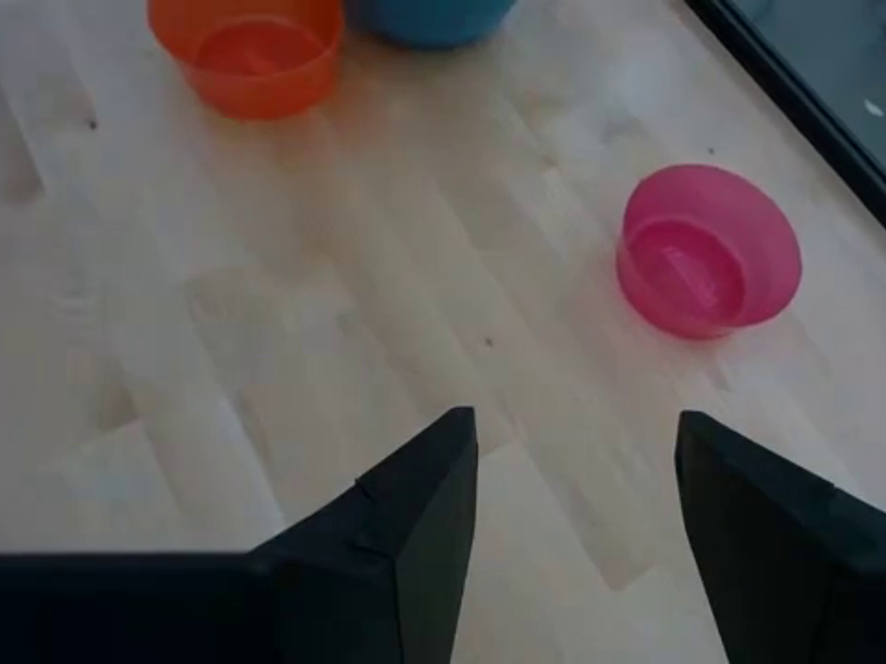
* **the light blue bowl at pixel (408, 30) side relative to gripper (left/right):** Left
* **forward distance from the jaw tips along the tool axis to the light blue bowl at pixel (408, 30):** 0.374 m
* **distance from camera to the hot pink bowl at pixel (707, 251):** 0.424 m
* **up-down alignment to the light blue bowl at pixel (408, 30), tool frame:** Up by 0.109 m
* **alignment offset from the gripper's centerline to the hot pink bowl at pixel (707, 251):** Right by 0.127 m; down by 0.039 m
